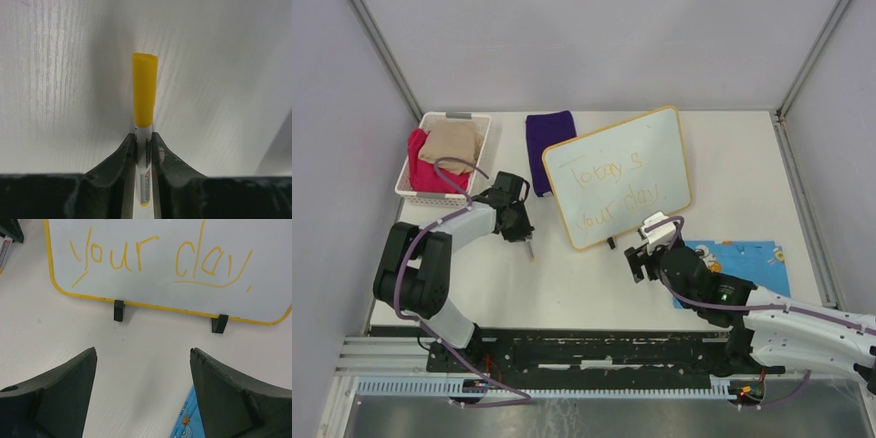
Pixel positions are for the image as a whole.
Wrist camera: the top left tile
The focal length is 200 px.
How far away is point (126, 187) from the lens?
80mm

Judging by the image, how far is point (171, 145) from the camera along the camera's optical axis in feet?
0.529

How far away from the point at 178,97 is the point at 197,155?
6.0cm

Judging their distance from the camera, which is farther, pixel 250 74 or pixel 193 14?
pixel 250 74

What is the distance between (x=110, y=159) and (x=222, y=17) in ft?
0.346

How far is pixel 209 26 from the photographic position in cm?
12.4

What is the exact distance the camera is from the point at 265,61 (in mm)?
143

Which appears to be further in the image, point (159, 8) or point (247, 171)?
point (247, 171)

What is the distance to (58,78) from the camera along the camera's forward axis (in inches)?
4.71

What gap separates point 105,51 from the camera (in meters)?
0.118

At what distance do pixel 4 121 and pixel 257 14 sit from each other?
6.74 inches

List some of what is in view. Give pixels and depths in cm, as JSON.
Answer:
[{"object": "yellow-capped marker", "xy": [145, 87], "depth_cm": 11.1}]

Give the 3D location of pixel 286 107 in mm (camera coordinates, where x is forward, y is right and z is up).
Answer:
(168, 117, 2)

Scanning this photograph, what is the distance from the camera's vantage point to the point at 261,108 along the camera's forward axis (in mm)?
163

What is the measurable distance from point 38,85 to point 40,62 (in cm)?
1.3

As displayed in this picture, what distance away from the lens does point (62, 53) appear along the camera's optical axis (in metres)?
0.114

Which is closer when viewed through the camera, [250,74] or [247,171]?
[250,74]

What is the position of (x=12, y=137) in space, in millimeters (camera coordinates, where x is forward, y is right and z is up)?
(131, -87, -19)
